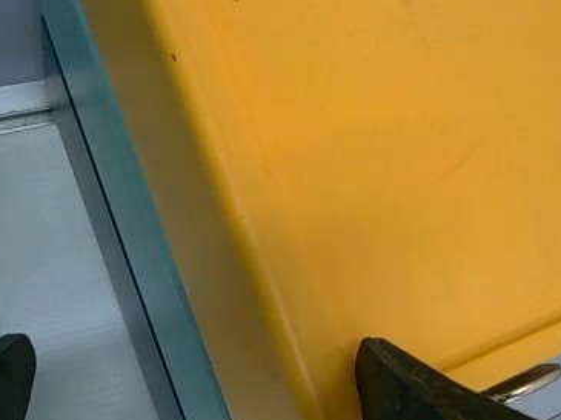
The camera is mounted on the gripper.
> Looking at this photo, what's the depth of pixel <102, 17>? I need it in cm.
20.6 centimeters
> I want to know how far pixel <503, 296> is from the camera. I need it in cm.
16.8 centimeters
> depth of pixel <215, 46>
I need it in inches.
6.4 inches
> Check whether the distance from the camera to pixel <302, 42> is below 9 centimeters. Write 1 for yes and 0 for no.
0
